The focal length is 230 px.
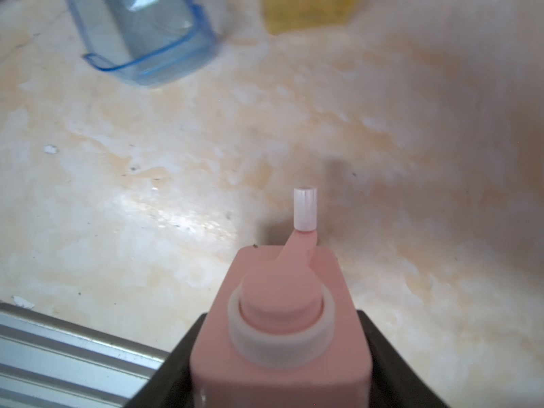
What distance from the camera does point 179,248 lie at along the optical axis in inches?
6.20

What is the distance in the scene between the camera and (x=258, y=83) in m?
0.136

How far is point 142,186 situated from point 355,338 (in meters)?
0.143

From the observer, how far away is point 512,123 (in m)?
0.139

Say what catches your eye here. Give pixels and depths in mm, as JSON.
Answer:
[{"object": "blue tray", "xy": [149, 45], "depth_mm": 132}]

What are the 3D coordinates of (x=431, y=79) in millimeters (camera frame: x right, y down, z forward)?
(97, -71, 134)

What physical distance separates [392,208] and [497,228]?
0.255 ft

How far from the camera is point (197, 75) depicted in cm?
13.5

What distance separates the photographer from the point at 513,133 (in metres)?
0.140

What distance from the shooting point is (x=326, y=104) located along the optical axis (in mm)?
138

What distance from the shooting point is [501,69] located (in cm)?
13.3

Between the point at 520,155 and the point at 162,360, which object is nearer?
the point at 520,155

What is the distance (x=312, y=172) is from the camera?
0.146 m

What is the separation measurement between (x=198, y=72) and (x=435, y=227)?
0.180m

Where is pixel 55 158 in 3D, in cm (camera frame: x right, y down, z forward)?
(-13.4, -2.7, 14.6)

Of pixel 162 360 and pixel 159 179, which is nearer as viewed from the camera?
pixel 159 179

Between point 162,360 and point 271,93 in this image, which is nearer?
point 271,93
